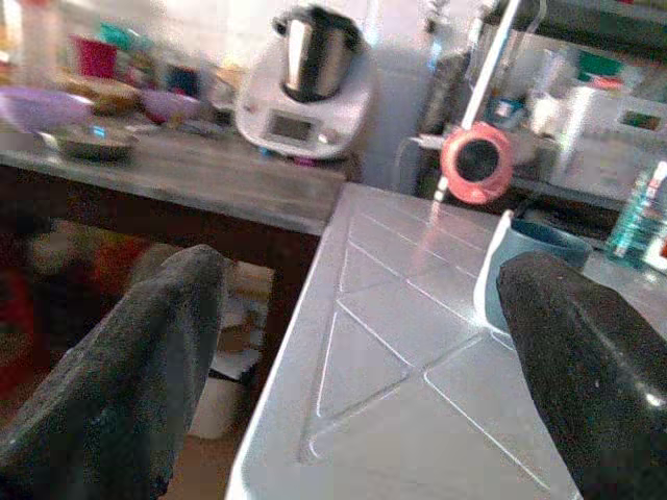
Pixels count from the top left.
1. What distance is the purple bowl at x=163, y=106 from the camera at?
1.00 m.
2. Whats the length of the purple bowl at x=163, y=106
0.12 m.
